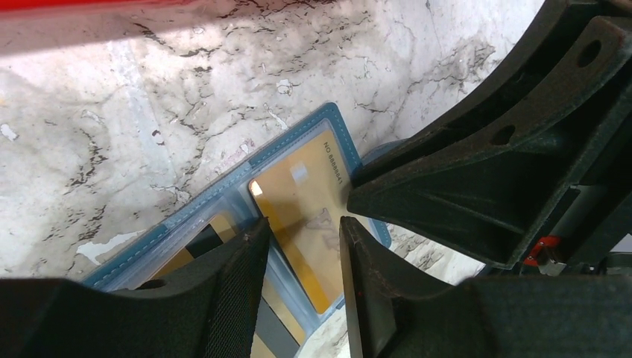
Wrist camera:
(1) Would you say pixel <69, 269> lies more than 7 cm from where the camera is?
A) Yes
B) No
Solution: A
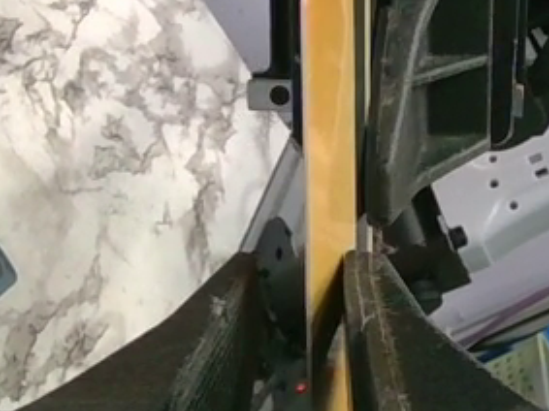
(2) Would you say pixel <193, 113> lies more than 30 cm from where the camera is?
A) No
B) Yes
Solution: B
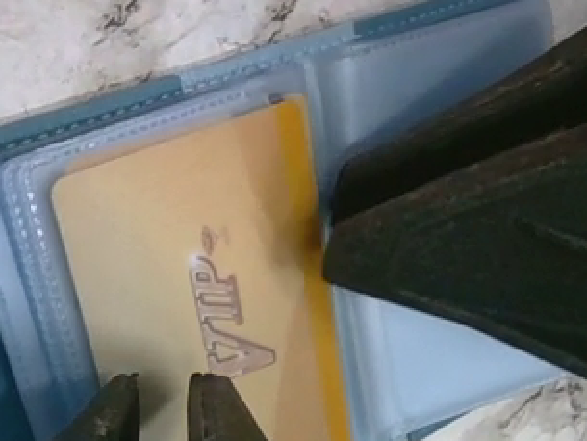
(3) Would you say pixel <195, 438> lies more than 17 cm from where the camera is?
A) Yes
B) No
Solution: B
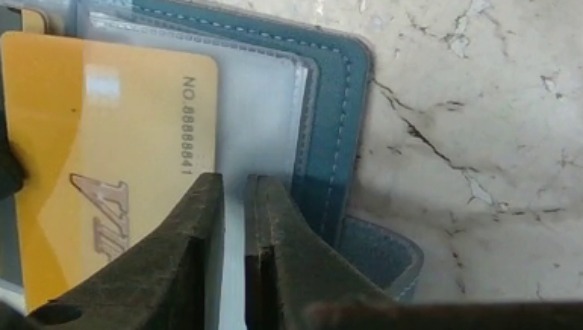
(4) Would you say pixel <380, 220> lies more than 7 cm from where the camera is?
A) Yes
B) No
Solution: A
